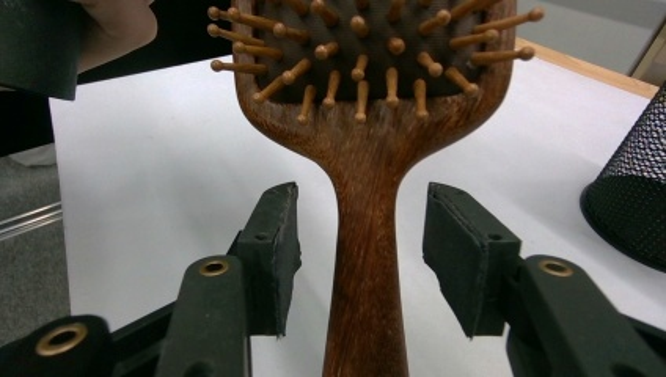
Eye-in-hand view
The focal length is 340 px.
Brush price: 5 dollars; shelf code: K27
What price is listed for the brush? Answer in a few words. 5 dollars
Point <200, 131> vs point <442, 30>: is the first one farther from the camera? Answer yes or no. Yes.
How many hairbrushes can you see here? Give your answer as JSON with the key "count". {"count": 1}
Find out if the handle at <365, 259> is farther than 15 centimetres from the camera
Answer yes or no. No.
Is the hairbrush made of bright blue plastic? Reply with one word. No
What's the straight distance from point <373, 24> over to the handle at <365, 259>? 6.6 centimetres.
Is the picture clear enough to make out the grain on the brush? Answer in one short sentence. Yes, the wood grain on the brush is visible.
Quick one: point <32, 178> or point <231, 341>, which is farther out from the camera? Point <32, 178>.
